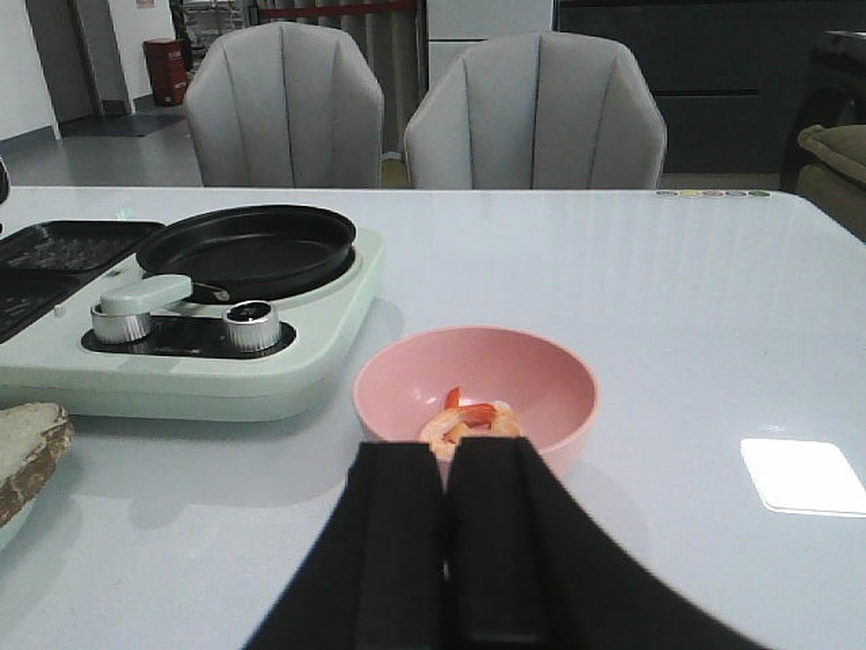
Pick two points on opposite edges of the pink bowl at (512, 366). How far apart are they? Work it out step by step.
True span ≈ 12.8 cm
Opposite edges: (361, 368), (594, 414)
Span in the image = sqrt((594 - 361)^2 + (414 - 368)^2) = 237 px
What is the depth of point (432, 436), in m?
0.38
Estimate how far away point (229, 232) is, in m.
0.57
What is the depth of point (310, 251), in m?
0.55
